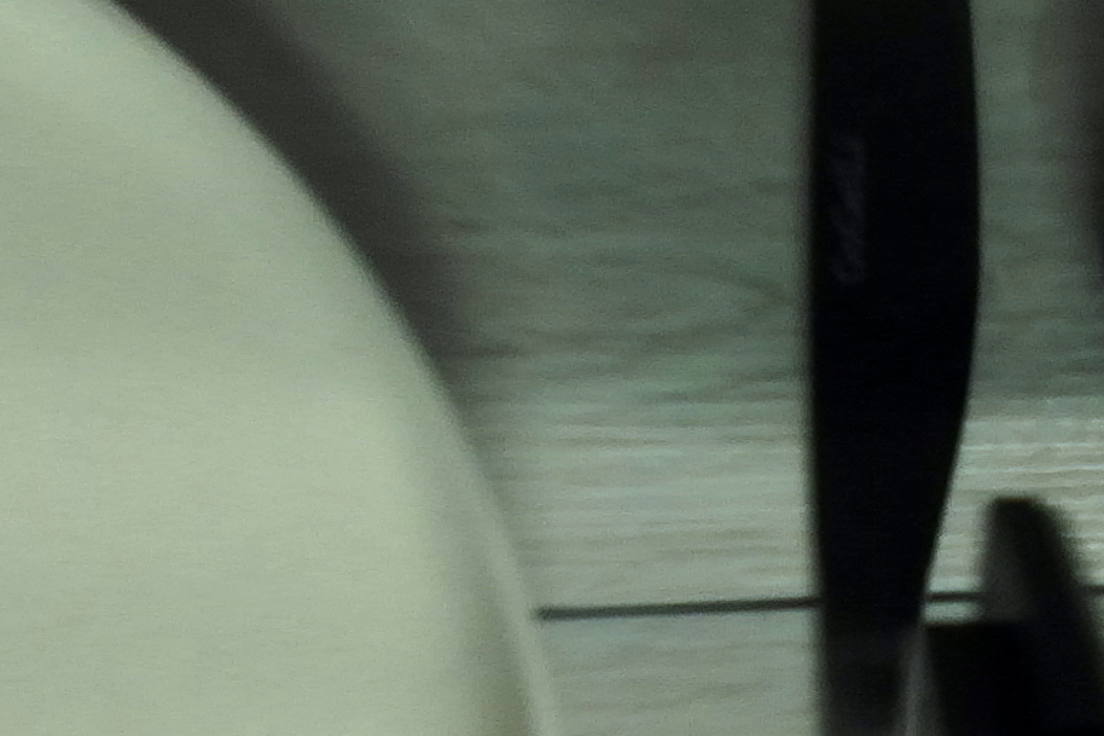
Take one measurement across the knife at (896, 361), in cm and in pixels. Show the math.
Real size ≈ 2.1 cm
Endpoints: (807, 361), (970, 361)
Apparent size = 970 − 807 = 163 px
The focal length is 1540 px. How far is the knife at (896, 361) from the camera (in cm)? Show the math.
Depth = focal length × real size / apparent size = 1540 × 2.1 / 163 = 19.8 cm
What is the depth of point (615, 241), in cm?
19.9
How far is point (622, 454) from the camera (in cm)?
20.4
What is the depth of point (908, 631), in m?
0.204
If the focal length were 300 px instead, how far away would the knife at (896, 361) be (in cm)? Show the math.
Depth = focal length × real size / apparent size = 300 × 2.1 / 163 = 3.9 cm
